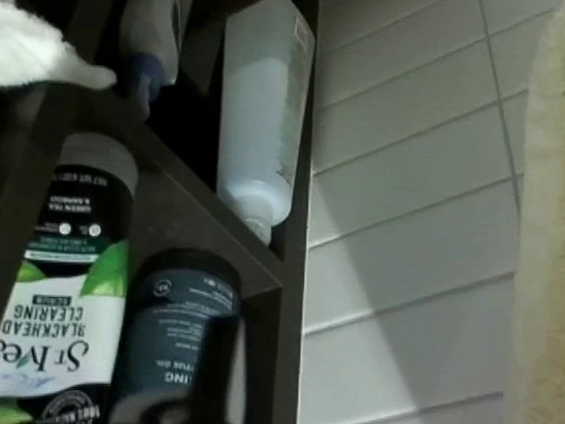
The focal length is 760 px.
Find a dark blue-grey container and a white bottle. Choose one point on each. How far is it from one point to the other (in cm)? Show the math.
Dark blue-grey container: pixel (180, 324), depth ≈ 42.5 cm
White bottle: pixel (268, 102), depth ≈ 53.6 cm
Offset across the image ≈ 15.5 cm
Depth offset = 53.6 − 42.5 = 11.1 cm
Total distance = √(offset across the image² + depth offset²) = √(15.5² + 11.1²) = 19.1 cm
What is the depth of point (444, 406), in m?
0.40
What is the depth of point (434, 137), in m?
0.53
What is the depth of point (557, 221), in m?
0.19
